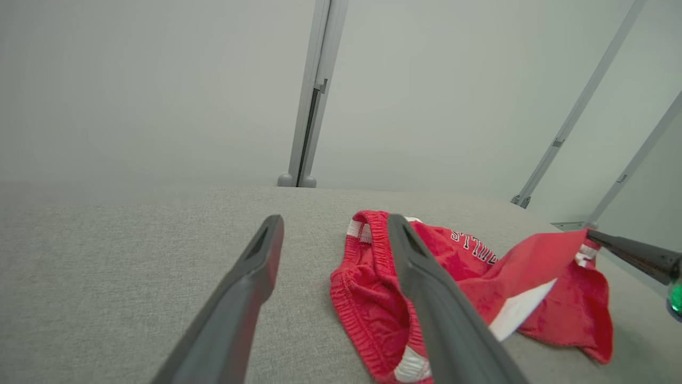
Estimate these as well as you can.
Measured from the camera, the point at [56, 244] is 20.6 cm away.
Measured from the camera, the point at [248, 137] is 63.8 cm away.
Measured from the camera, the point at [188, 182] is 64.0 cm away.
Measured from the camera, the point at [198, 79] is 53.5 cm away.
